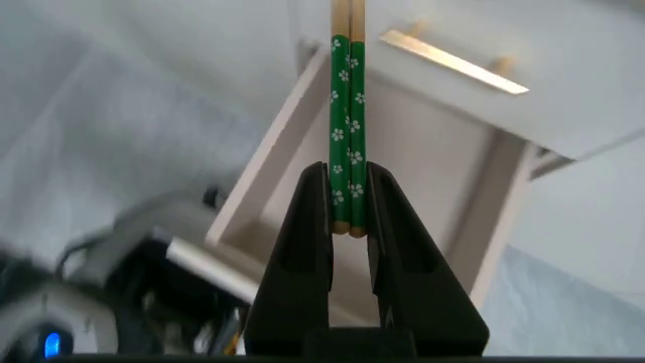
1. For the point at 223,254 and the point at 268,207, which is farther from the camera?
the point at 268,207
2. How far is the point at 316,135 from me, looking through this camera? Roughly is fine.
55cm
